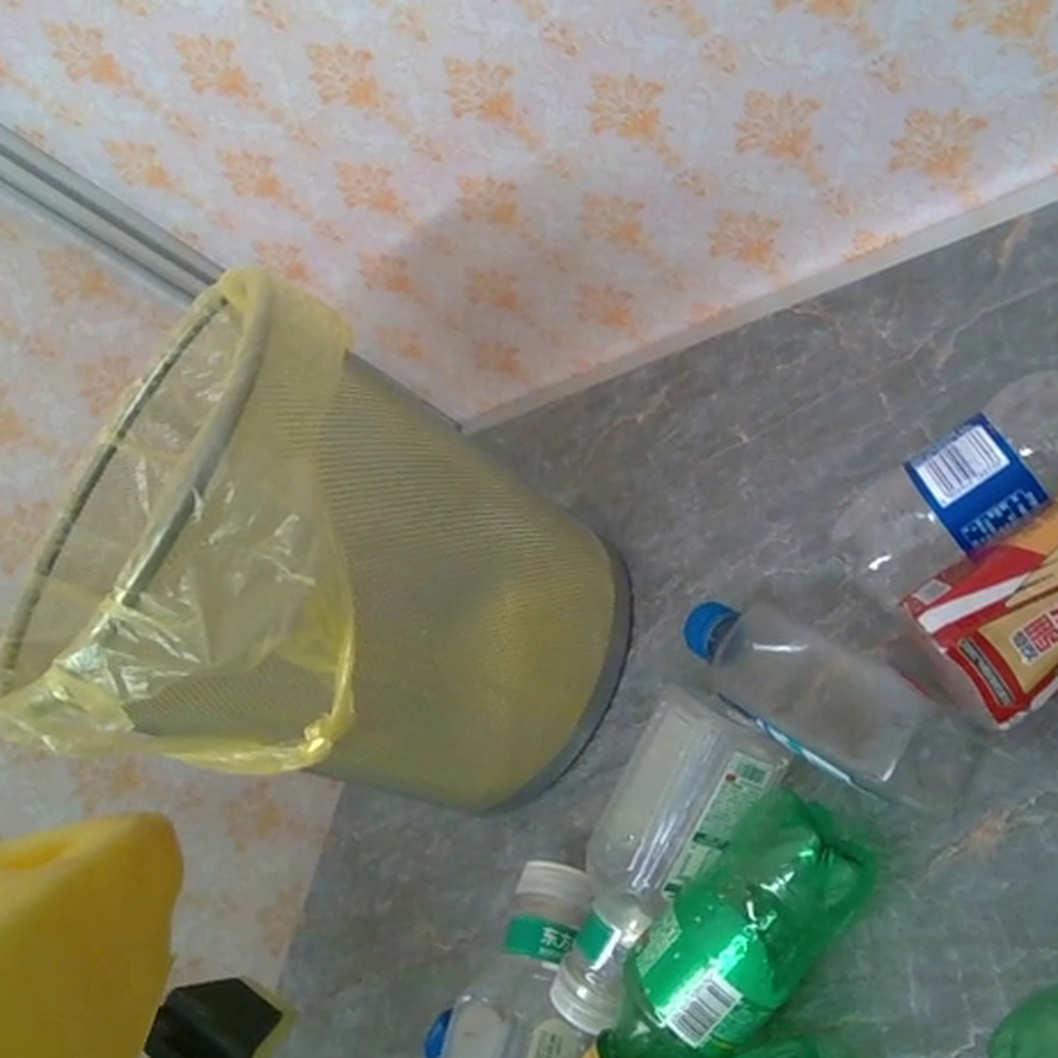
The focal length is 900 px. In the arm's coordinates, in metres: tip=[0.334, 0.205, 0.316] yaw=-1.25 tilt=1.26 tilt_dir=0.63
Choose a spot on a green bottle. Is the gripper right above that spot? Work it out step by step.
Green bottle: at (745, 930)
Going straight down, the gripper lands: right of the image
Gap right in the image ≈ -0.162 m
Gap up in the image ≈ 0.068 m
Image right, in the arm's axes = (cos(yaw), sin(yaw)) = (cos(-1.25), sin(-1.25)) = (0.315, -0.949)
Image up, in the arm's axes = (-sin(yaw), cos(yaw)) = (0.949, 0.315)
Move = gap right · image right + gap up · image up = -0.162 · (0.315, -0.949) + 0.068 · (0.949, 0.315) = (0.014, 0.175) m
Target = tip + move = (0.334, 0.205) + (0.014, 0.175) = (0.348, 0.380) m
Length of the move = √(0.014² + 0.175²) = 0.176 m
Lined up (within 0.02 m)? 0.176 ≥ 0.02, so no
